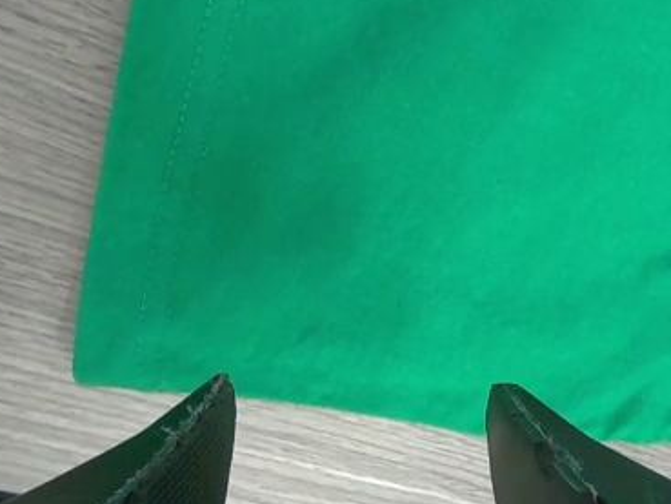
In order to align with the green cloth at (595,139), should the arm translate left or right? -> right
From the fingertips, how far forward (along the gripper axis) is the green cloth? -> about 80 mm
